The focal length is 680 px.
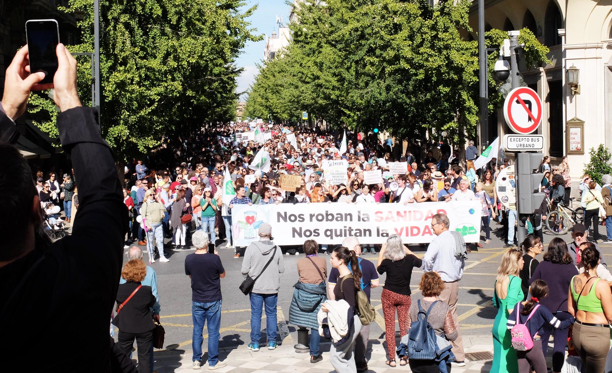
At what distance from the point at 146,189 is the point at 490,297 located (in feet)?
33.7

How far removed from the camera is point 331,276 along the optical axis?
355 inches

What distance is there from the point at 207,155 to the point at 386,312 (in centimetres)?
3255

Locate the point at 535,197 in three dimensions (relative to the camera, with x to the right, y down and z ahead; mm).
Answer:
(3133, 155, 9328)

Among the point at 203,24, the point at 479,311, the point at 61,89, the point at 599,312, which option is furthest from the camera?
the point at 203,24

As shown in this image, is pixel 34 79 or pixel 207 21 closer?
pixel 34 79

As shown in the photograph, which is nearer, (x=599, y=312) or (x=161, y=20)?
(x=599, y=312)

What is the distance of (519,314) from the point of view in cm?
723

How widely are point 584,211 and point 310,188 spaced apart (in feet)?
25.9

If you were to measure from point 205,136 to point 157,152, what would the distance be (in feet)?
95.0

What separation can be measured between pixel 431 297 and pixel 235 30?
3460 cm

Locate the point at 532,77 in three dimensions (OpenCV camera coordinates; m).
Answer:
(9.71, -4.67, 29.27)

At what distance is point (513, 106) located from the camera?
31.9ft

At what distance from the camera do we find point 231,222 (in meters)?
18.3

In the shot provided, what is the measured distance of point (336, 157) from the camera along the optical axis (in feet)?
88.8

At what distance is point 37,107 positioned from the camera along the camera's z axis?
989 inches

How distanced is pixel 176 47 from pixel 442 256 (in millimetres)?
18188

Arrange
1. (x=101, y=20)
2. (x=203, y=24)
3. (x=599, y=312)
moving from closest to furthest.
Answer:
(x=599, y=312) → (x=101, y=20) → (x=203, y=24)

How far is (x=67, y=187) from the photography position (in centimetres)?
2375

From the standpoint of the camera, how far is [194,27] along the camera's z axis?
92.3 feet

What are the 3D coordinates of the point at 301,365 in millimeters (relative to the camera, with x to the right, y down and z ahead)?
(-60, 2437, 9281)

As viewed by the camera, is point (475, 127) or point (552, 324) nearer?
point (552, 324)

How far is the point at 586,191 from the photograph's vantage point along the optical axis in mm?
17656
